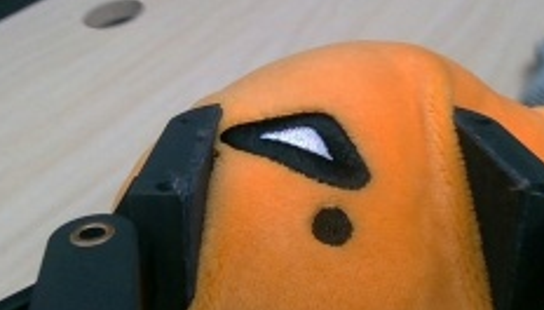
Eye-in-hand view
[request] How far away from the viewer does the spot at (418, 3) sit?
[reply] Somewhere near 14.4 inches.
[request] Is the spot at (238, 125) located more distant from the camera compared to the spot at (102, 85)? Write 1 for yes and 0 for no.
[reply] 0
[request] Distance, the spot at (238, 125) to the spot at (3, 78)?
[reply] 12.9 inches
